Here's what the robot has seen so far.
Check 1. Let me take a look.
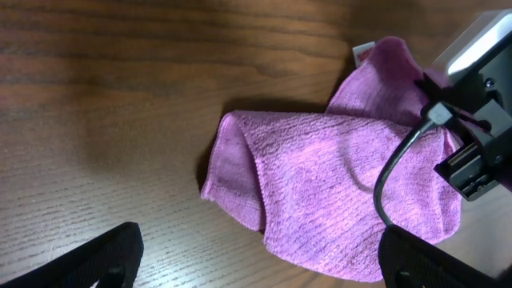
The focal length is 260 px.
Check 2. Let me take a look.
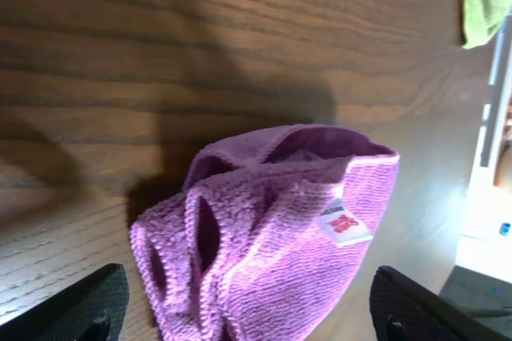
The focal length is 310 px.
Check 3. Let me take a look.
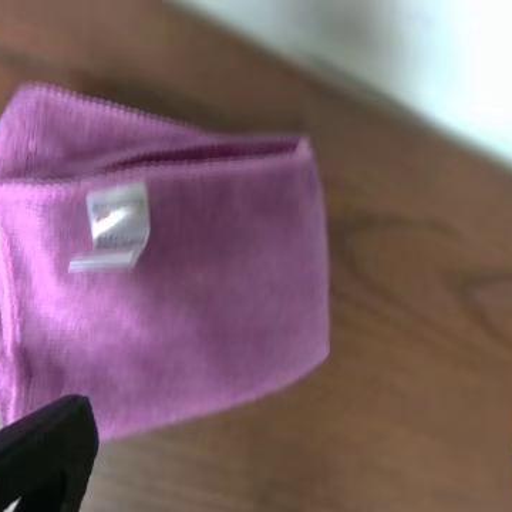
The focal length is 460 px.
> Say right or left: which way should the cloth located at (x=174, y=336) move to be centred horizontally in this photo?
Right.
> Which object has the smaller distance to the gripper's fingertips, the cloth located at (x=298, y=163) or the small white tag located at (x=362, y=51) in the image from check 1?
The cloth.
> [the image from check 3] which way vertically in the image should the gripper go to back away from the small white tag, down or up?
Down.
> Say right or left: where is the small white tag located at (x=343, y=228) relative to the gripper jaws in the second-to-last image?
Right.
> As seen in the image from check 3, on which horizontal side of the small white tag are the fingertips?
Right.
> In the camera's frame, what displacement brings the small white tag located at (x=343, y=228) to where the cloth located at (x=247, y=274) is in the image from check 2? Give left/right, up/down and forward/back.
Left: 0.041 metres, down: 0.020 metres, forward: 0.002 metres.
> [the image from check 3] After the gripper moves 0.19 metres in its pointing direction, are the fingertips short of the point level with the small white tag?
No.
